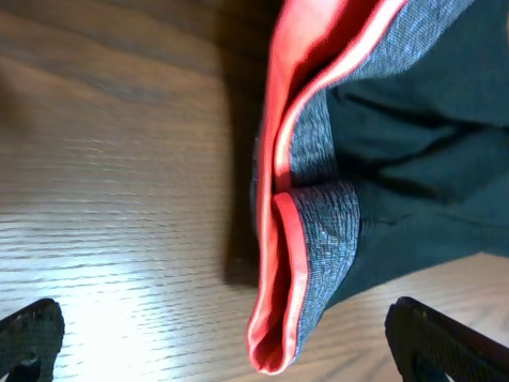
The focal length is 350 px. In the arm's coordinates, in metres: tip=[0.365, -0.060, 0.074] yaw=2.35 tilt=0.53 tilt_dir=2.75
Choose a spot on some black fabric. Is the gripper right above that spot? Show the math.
Black fabric: at (450, 127)
Going straight down, the gripper lands at: (140, 222)
Gap right in the image ≈ 0.200 m
Gap up in the image ≈ 0.043 m
Image right, in the arm's axes = (cos(yaw), sin(yaw)) = (cos(2.35), sin(2.35)) = (-0.703, 0.711)
Image up, in the arm's axes = (-sin(yaw), cos(yaw)) = (-0.711, -0.703)
Move = gap right * image right + gap up * image up = 0.200 * (-0.703, 0.711) + 0.043 * (-0.711, -0.703) = (-0.171, 0.112) m
Target = tip + move = (0.365, -0.060) + (-0.171, 0.112) = (0.194, 0.052) m
Distance to move = sqrt((-0.171)^2 + 0.112^2) = 0.204 m
Lined up (within 0.02 m)? 0.204 >= 0.02, so no
